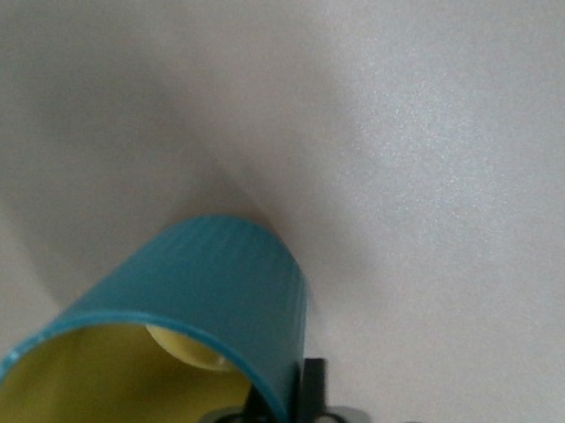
From the lens, the spot at pixel (266, 240) is about 19.7 centimeters away.
From the viewpoint of this photo, the spot at pixel (224, 21) is 18.8 centimeters away.
From the viewpoint of this photo, the spot at pixel (457, 231) is 20.3 centimeters away.
Measured in 3D, the distance from the spot at pixel (266, 240) to the spot at pixel (524, 254) is 10.9 centimeters.
The spot at pixel (524, 254) is at a depth of 20.3 centimeters.
The Euclidean distance from the spot at pixel (330, 199) to the spot at pixel (71, 10) measures 12.2 centimeters.
The estimated depth of the spot at pixel (375, 165) from the camera is 19.8 centimeters.
